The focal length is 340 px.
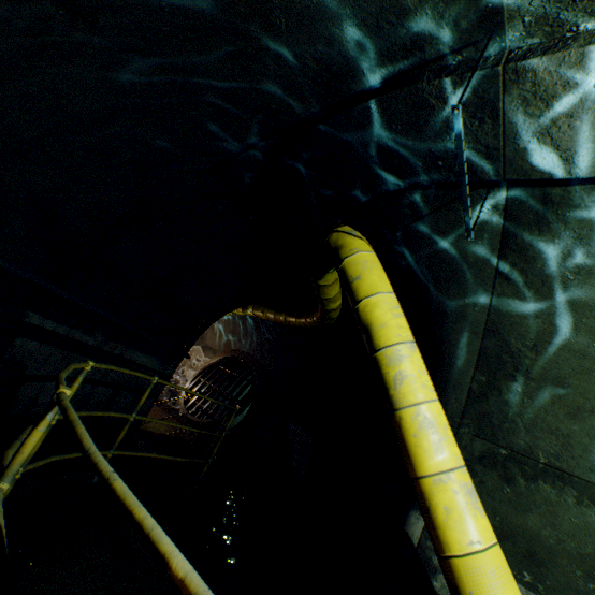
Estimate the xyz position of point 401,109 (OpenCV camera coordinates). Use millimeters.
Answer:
(698, -1253, 2380)

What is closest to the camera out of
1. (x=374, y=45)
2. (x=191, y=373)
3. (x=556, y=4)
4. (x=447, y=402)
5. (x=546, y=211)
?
(x=556, y=4)

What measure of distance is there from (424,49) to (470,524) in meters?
2.95

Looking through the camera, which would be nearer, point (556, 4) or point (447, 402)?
point (556, 4)

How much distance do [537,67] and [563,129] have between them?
0.41 meters

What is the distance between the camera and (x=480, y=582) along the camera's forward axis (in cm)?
202

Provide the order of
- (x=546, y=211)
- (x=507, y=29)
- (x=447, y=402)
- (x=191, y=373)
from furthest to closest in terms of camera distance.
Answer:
(x=191, y=373)
(x=447, y=402)
(x=546, y=211)
(x=507, y=29)

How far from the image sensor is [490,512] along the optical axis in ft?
9.70

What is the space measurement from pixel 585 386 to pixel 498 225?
1510mm

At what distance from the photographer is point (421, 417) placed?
2.50 metres

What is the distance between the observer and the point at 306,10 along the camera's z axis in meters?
2.01

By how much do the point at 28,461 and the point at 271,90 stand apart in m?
3.55

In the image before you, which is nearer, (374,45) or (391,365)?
(374,45)

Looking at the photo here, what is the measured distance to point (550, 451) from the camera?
288 centimetres

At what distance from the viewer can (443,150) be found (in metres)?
2.50

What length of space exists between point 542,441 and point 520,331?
0.98 m

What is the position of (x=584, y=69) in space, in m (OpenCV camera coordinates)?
(1.40, -1.10, 1.73)

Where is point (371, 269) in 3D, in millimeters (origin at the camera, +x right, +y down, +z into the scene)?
(677, -246, 3171)

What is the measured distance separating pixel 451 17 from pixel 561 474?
340cm

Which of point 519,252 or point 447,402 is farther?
point 447,402

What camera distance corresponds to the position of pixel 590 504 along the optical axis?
2.63 metres

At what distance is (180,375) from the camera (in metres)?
12.9

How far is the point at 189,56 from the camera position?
2.47 m
